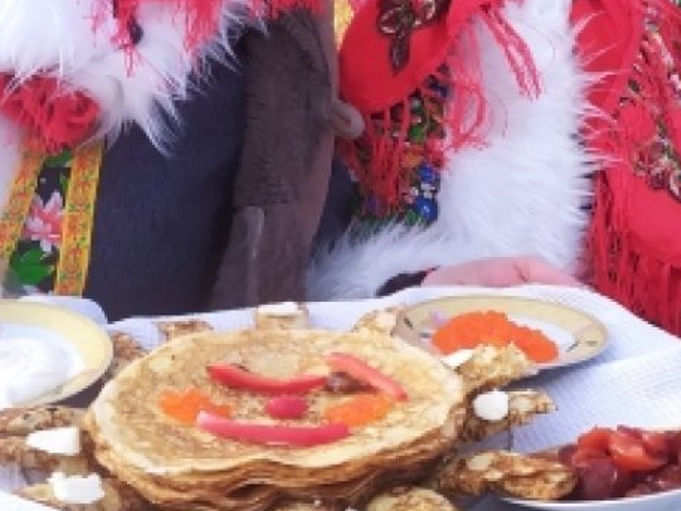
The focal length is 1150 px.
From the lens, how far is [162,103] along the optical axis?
54.9 inches

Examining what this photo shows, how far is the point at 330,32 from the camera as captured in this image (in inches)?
64.2

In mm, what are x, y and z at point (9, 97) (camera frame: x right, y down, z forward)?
(-396, -188, 1339)

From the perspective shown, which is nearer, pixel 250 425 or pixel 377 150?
pixel 250 425

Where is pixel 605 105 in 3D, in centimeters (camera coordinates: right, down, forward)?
(40, -23, 178)

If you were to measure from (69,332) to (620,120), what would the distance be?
974 millimetres

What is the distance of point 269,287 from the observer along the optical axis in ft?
4.84

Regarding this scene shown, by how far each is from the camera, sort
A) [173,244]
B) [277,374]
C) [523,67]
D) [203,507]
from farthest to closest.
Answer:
1. [523,67]
2. [173,244]
3. [277,374]
4. [203,507]

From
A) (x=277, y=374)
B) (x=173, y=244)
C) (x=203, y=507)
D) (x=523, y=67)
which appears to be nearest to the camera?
(x=203, y=507)

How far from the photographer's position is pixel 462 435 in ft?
3.40

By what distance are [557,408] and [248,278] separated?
19.1 inches

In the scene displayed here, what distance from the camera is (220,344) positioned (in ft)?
3.78

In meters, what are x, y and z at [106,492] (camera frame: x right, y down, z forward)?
(-0.18, 0.18, 0.91)

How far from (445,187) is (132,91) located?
1.91ft

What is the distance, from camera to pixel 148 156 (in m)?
1.43

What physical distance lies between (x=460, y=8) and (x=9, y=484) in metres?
1.13

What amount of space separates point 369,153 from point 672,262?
472 millimetres

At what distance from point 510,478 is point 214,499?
24 centimetres

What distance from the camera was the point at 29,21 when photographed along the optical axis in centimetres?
127

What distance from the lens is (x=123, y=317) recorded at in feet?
4.72

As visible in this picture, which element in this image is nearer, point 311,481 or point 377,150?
point 311,481

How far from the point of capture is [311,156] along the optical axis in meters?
1.55
